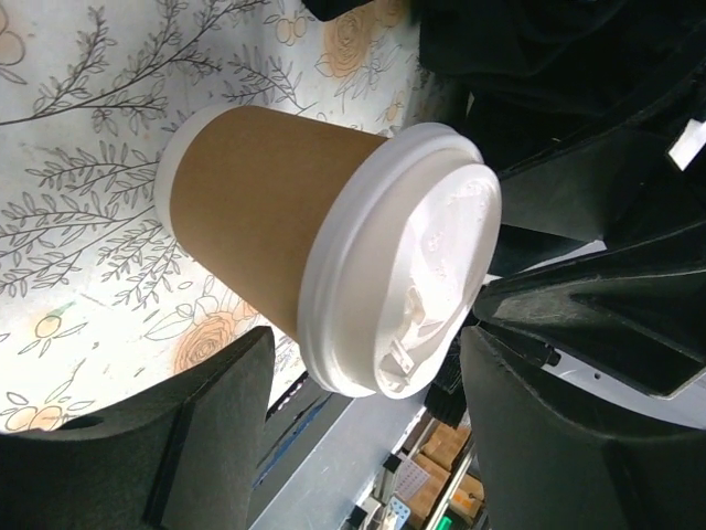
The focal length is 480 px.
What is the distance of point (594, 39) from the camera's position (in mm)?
254

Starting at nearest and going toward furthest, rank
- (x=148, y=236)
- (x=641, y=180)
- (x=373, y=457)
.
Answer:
1. (x=148, y=236)
2. (x=641, y=180)
3. (x=373, y=457)

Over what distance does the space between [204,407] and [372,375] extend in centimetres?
5.7

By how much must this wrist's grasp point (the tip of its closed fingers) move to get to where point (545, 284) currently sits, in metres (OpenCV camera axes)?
(0.061, -0.014, 0.011)

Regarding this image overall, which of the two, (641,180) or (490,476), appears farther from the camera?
(641,180)

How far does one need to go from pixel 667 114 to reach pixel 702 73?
0.059 ft

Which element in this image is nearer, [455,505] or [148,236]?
[148,236]

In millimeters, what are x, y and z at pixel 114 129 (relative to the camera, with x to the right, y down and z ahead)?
(-75, -43, 153)

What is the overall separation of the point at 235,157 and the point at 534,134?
219 mm

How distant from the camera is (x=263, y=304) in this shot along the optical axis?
152 mm

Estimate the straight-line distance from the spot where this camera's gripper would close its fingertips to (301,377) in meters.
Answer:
0.231

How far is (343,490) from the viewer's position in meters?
0.652

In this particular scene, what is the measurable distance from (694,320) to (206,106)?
0.627ft

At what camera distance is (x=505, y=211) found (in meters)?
0.220

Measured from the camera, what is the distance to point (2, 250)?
0.462 ft

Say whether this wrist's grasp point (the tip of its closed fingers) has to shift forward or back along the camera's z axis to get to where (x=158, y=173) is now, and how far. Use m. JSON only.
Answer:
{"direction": "forward", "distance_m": 0.024}

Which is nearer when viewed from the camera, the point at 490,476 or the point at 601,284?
the point at 490,476

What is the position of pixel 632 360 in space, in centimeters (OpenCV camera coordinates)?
(10.6, 3.6, 17.3)

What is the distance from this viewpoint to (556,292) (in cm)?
16.0

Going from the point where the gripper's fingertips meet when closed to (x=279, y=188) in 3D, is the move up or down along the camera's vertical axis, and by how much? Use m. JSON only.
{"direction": "up", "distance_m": 0.043}

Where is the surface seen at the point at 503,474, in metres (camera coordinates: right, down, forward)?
(0.032, 0.045, 0.099)

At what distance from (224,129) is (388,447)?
2.420 feet

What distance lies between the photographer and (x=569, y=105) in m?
0.276

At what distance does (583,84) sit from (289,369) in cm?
26.1

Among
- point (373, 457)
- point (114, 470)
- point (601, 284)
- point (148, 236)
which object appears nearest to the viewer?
point (114, 470)

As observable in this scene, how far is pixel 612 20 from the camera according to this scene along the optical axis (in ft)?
0.800

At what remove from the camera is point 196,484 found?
8.4cm
